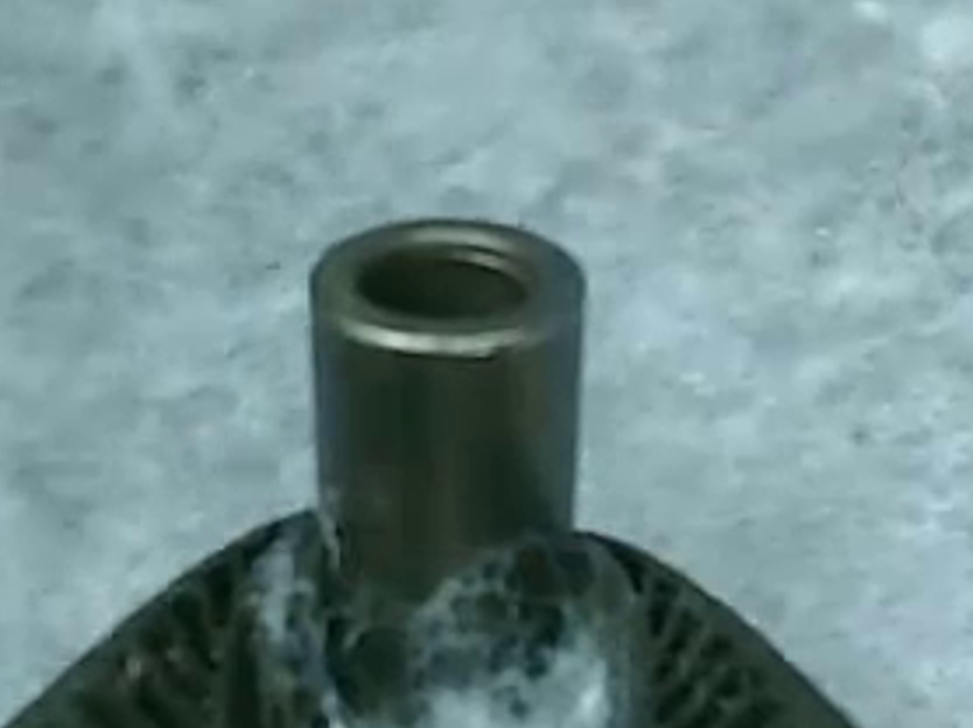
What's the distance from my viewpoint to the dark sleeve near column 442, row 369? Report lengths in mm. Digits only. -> 98
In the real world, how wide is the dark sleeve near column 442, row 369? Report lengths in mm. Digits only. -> 18
